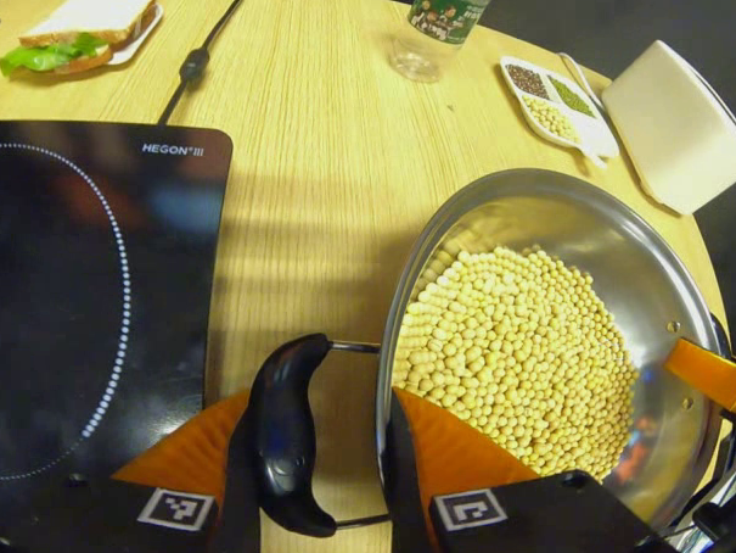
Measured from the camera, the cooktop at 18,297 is 13 centimeters away.
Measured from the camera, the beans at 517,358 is 22 centimeters away.
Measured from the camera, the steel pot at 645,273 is 24 centimeters away.
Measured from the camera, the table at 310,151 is 27 centimeters away.
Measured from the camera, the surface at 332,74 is 32 centimeters away.
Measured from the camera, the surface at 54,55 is 19 centimeters away.
